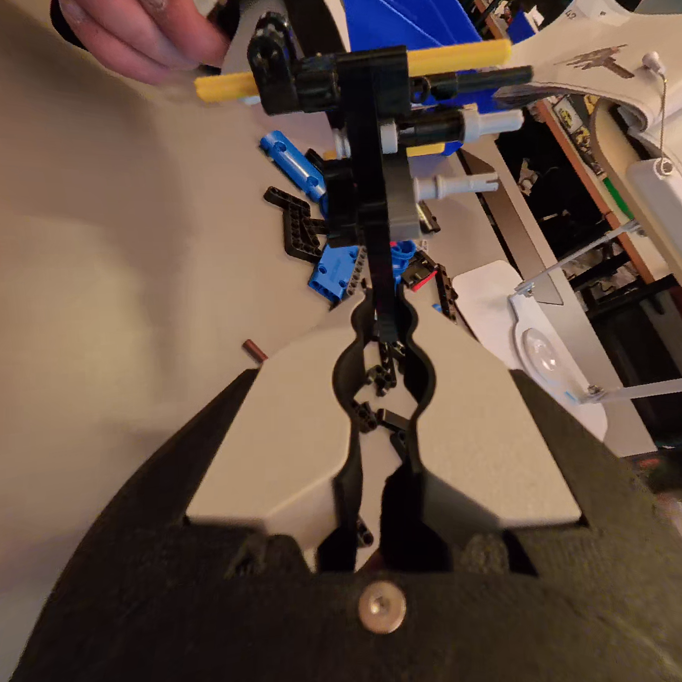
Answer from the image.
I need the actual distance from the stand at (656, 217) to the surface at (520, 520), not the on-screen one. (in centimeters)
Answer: 30.8 centimeters
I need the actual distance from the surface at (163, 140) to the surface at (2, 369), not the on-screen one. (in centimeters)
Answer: 15.7 centimeters
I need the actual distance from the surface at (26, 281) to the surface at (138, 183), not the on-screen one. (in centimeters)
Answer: 8.0 centimeters
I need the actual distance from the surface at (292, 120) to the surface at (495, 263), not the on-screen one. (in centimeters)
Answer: 26.0 centimeters
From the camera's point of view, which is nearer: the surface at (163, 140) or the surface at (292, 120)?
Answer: the surface at (163, 140)
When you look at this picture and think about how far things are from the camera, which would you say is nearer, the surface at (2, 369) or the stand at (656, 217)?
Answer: the surface at (2, 369)
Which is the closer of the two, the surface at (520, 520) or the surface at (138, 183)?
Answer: the surface at (520, 520)
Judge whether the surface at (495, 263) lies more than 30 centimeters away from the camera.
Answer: yes
